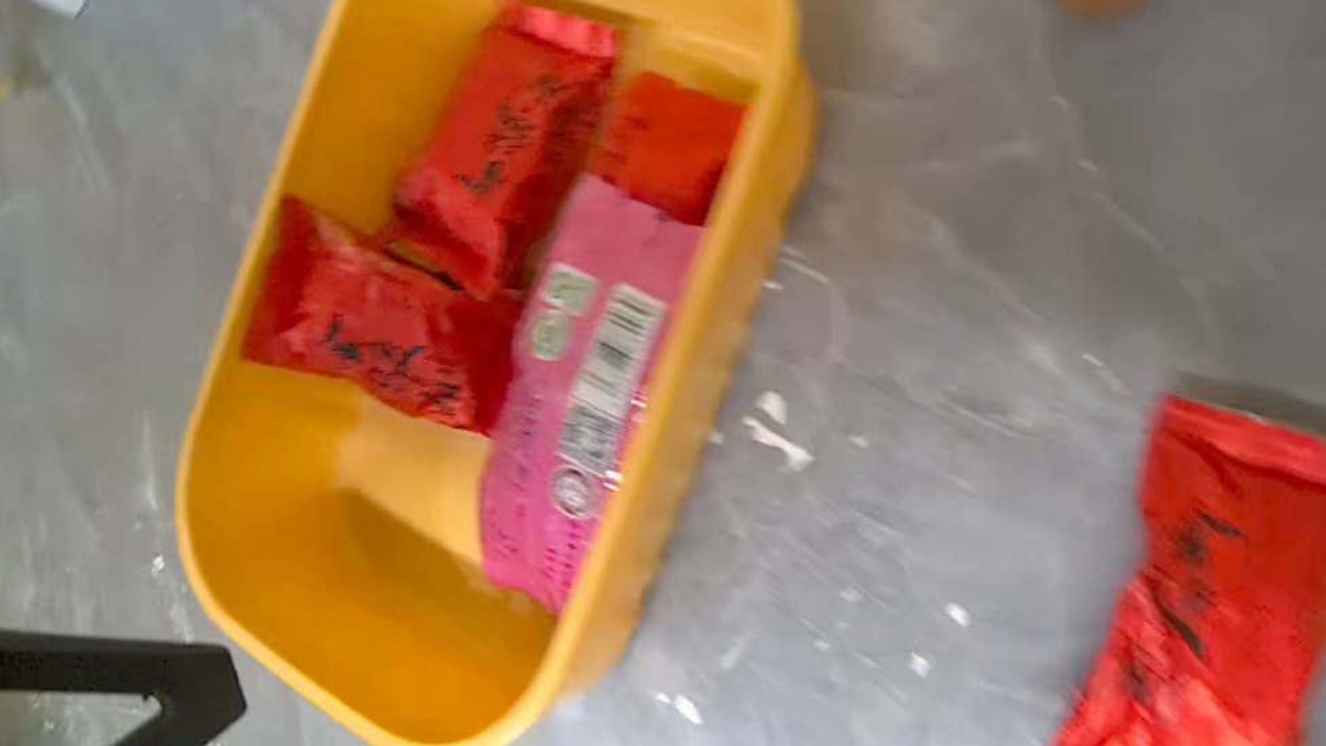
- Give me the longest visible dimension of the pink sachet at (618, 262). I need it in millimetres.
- 118 mm.
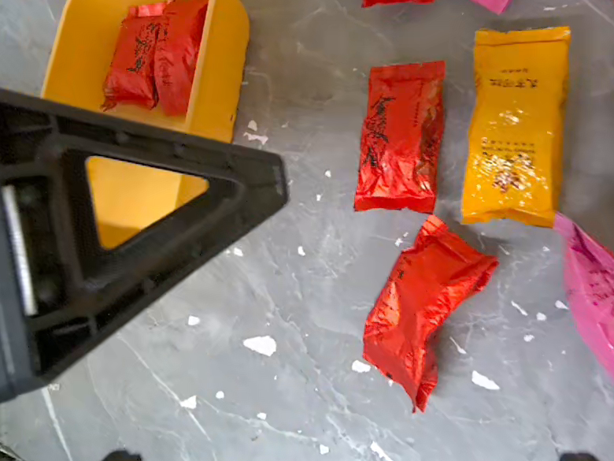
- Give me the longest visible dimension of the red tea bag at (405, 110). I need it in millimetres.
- 95 mm.
